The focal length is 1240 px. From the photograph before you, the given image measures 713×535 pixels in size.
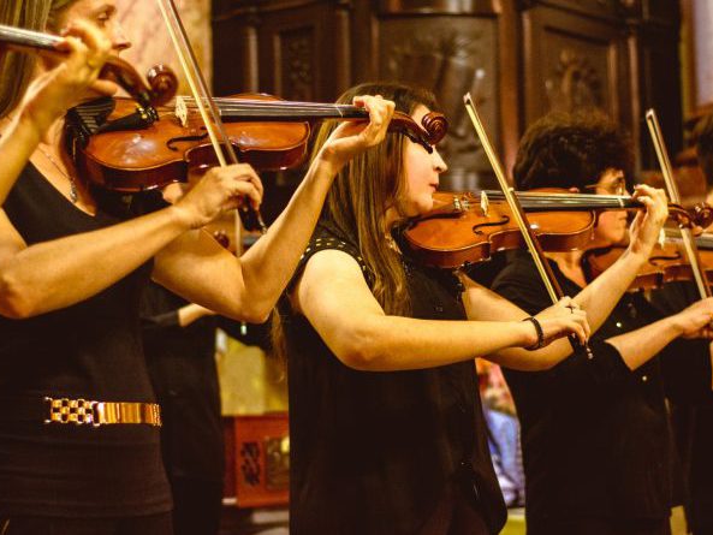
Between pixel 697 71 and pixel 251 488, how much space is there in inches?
122

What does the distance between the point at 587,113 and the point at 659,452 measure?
3.15ft

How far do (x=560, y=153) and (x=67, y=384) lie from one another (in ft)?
5.63

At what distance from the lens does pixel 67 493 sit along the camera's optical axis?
172cm

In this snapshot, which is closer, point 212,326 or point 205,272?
point 205,272

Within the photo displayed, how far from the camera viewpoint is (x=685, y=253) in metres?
3.24

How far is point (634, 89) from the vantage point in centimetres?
659

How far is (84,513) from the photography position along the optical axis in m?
1.72

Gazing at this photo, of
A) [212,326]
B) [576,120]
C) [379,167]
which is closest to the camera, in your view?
[379,167]

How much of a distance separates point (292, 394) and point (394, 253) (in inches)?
13.7

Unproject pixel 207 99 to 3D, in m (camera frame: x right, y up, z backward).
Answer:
(-0.24, 0.27, -1.96)

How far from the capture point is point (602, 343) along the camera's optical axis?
113 inches

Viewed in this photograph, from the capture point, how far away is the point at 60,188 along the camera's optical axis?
74.9 inches

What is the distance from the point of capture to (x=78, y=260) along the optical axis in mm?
1712

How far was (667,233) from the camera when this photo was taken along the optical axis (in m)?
3.29

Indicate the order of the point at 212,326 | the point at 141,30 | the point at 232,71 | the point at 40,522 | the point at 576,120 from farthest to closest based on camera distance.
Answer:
the point at 232,71 → the point at 141,30 → the point at 212,326 → the point at 576,120 → the point at 40,522

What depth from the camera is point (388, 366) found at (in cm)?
218

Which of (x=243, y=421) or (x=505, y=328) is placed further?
(x=243, y=421)

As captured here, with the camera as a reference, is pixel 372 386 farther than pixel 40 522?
Yes

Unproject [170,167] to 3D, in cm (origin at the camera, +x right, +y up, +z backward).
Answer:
(-29, 16, -196)

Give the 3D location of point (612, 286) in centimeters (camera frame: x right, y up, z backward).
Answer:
(56, -4, -273)

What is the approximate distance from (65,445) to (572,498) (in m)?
1.39

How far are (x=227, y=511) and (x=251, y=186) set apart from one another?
3.78m
